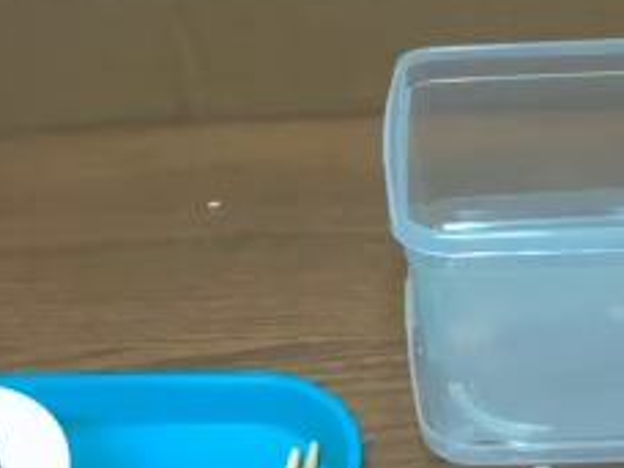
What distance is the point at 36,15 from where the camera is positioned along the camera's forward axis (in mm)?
620

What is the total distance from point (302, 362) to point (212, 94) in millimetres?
288

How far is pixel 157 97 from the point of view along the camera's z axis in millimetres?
646

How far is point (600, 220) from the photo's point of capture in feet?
1.51

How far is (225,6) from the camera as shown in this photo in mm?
602

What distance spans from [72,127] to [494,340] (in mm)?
442

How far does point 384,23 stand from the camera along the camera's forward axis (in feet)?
1.96

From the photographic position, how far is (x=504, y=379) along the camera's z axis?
1.052ft

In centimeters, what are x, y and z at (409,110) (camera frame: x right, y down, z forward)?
(4.6, -5.8, 40.9)

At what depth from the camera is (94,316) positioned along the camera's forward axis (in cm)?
45.7

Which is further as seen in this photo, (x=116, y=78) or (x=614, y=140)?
(x=116, y=78)

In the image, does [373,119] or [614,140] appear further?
[373,119]

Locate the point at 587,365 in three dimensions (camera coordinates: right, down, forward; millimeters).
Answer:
(98, 47, 312)

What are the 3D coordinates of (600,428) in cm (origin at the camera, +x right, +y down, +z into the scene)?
(10.9, 7.3, 33.1)

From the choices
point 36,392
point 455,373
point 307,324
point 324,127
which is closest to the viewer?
point 455,373

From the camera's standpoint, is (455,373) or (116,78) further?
(116,78)

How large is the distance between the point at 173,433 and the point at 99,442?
0.095ft

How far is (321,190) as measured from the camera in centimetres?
54.6

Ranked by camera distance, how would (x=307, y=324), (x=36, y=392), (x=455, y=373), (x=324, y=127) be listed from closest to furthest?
1. (x=455, y=373)
2. (x=36, y=392)
3. (x=307, y=324)
4. (x=324, y=127)

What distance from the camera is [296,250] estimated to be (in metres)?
0.49

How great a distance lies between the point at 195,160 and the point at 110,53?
0.10 metres

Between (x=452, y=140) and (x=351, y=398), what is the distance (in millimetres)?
139

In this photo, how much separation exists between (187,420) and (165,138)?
29.7 centimetres
